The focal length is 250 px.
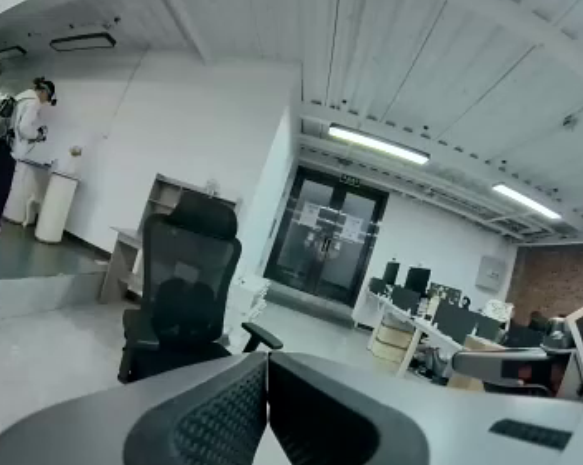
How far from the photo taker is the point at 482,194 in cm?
343.2

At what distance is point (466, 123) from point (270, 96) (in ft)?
6.61

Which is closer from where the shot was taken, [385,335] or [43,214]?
[43,214]

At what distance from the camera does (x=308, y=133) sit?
3606 mm

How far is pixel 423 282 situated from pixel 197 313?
2484 millimetres

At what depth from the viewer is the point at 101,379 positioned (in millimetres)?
989

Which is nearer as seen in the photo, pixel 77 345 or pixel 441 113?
pixel 77 345

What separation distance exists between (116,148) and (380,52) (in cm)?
266.2

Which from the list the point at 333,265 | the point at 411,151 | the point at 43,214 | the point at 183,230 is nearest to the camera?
the point at 183,230

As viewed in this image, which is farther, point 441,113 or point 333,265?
point 333,265

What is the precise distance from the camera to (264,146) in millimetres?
2132

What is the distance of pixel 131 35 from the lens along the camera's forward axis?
6.681 feet

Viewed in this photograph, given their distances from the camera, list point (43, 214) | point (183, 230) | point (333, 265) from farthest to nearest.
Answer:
point (333, 265)
point (43, 214)
point (183, 230)

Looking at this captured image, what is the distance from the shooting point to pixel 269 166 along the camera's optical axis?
2267 millimetres

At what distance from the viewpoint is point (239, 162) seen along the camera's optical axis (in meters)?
2.12

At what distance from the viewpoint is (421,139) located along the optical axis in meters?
2.83

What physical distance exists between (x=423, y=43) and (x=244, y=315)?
9.024 feet

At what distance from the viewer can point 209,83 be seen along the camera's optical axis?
2180 millimetres

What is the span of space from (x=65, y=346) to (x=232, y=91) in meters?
2.46

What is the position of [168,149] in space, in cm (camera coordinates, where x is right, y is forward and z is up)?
(-116.5, 214.1, 80.1)

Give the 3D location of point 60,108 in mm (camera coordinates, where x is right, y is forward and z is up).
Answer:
(-2853, 2171, 1594)

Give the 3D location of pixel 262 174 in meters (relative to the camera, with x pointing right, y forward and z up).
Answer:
(-0.249, 2.134, 0.509)

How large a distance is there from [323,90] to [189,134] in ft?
5.00
